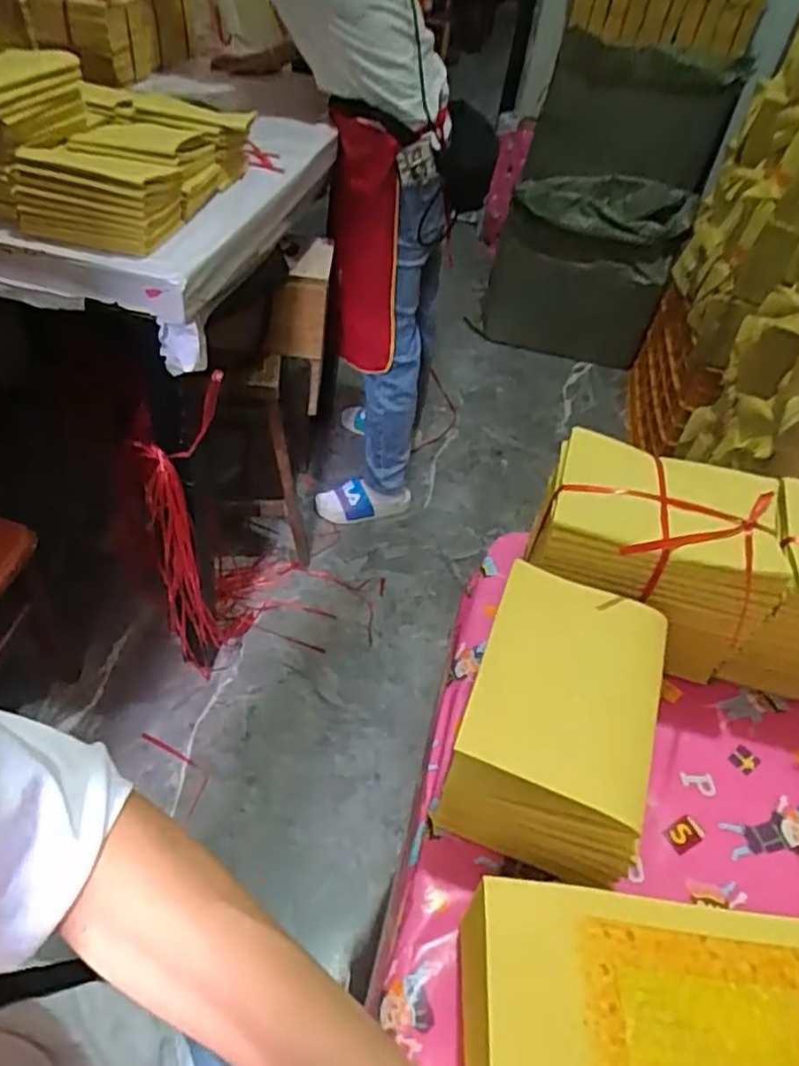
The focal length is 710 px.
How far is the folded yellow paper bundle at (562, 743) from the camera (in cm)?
48.7
